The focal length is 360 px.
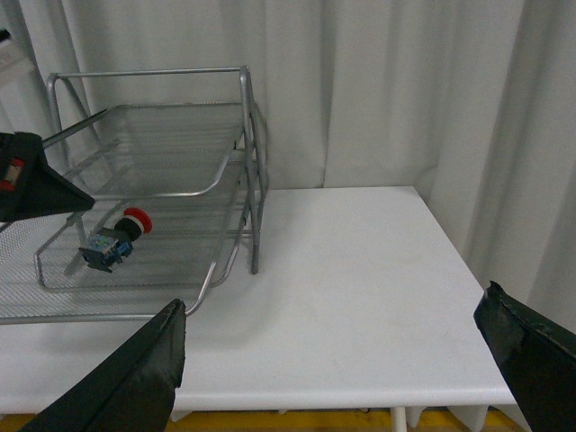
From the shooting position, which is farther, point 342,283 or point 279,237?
point 279,237

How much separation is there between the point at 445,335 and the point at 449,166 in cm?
35.1

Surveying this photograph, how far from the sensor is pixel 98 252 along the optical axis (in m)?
0.37

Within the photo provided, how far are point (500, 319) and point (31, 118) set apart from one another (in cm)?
80.4

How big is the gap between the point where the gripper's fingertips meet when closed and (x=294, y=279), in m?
0.42

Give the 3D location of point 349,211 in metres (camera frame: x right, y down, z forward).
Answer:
(0.112, -0.015, 0.661)

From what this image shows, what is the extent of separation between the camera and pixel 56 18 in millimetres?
567

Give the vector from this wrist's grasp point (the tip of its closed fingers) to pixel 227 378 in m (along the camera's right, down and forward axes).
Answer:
(-0.073, 0.145, 0.277)

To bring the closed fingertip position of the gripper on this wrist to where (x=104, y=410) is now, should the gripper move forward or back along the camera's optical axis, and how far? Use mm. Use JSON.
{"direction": "back", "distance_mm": 37}

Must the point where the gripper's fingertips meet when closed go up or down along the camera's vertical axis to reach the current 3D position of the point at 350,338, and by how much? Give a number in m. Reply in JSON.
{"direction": "down", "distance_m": 0.116}

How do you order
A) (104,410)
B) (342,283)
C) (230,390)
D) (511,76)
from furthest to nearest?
(511,76) → (342,283) → (230,390) → (104,410)

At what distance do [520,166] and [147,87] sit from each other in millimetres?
693

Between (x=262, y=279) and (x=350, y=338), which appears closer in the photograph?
(x=350, y=338)

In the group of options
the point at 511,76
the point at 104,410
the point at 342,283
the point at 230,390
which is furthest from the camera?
the point at 511,76

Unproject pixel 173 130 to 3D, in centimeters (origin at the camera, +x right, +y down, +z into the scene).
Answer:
(-21.4, -16.7, 66.2)

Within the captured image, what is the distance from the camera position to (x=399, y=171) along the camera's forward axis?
72.6 centimetres

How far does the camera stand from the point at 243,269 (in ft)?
1.74

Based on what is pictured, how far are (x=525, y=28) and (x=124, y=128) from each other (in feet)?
2.31

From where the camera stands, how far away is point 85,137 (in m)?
0.66

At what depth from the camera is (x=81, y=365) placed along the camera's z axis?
1.301ft

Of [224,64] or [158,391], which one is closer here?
[158,391]

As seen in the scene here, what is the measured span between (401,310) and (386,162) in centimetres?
35.2

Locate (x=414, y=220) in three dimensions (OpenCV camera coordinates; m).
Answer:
(0.224, 0.000, 0.637)

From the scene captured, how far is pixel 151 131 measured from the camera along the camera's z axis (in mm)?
666

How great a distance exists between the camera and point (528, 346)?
80 mm

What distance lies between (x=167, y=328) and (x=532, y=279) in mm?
785

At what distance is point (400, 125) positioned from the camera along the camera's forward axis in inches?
26.39
